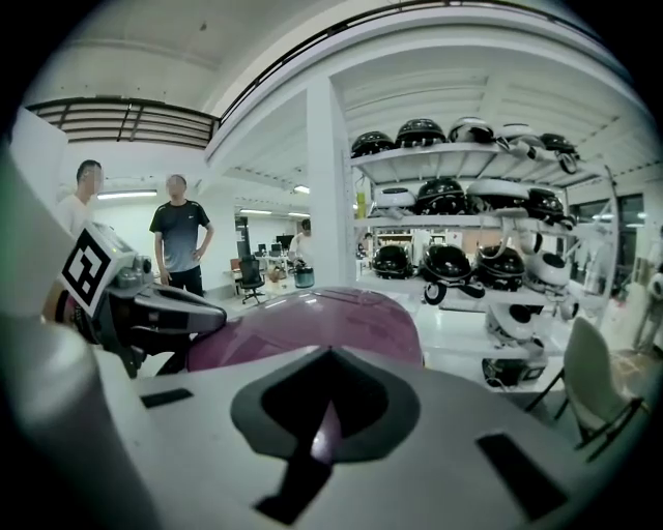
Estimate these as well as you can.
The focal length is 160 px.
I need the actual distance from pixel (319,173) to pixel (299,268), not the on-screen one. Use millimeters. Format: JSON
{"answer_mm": 1139}
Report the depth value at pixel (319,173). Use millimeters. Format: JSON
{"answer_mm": 946}
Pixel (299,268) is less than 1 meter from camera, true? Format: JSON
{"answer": false}
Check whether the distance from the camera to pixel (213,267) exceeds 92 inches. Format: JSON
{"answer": true}
